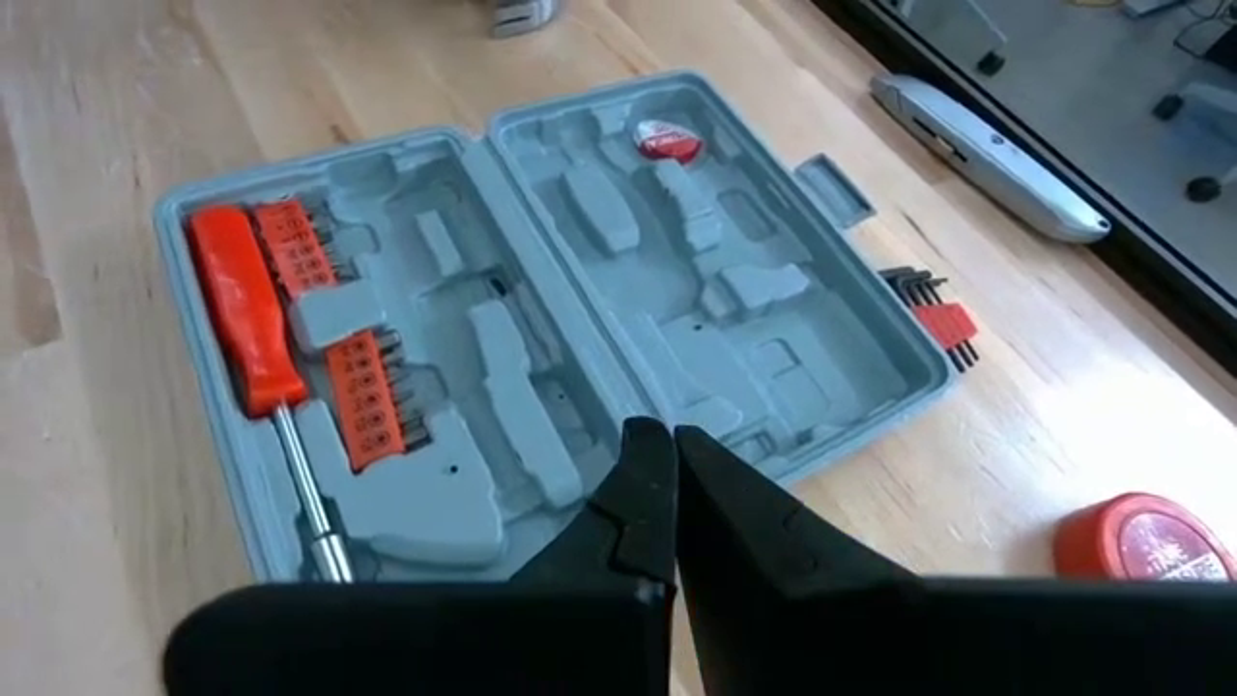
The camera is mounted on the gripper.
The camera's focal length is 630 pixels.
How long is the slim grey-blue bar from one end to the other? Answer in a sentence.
Measured end to end, the slim grey-blue bar is approximately 152 millimeters.
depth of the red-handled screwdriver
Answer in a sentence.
From the look of it, the red-handled screwdriver is 224 millimeters from the camera.
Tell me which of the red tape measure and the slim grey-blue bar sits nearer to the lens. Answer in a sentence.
Of the red tape measure and the slim grey-blue bar, the one in front from the camera's view is the red tape measure.
